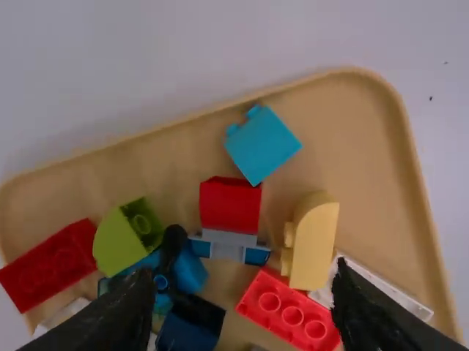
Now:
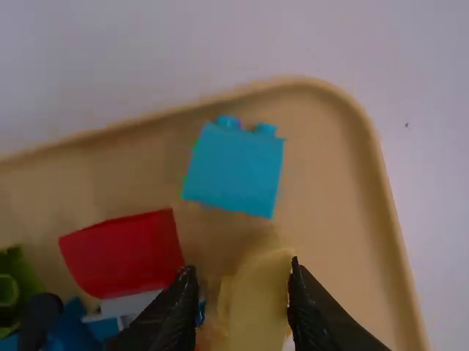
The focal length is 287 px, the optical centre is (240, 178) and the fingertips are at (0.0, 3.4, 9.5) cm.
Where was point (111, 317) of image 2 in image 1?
[207, 241]
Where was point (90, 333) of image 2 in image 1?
[192, 247]
